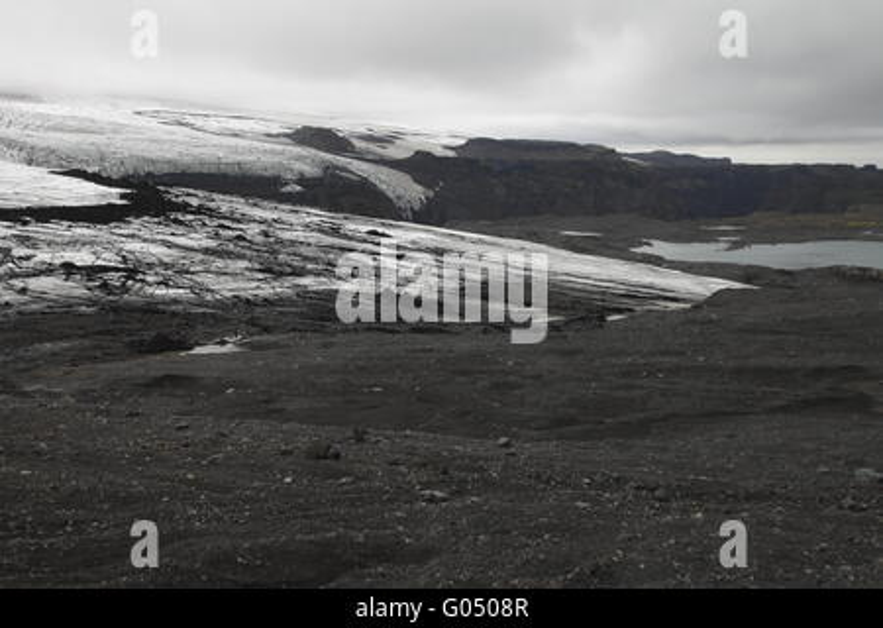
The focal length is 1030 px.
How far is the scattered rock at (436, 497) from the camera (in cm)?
1225.8
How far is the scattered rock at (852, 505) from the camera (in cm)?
1239.1
